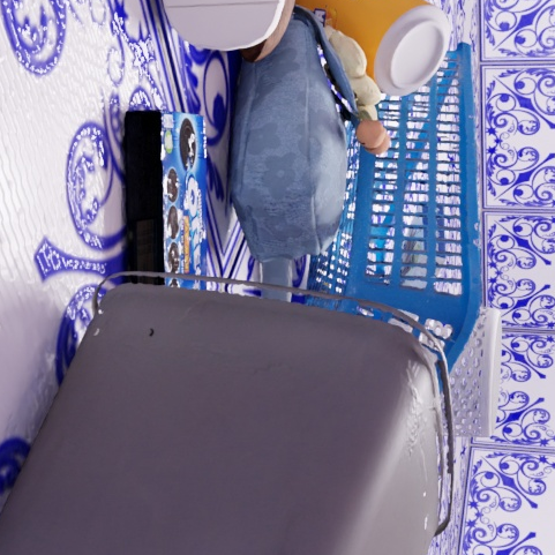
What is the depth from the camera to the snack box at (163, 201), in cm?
64.6
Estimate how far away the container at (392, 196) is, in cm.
91.2
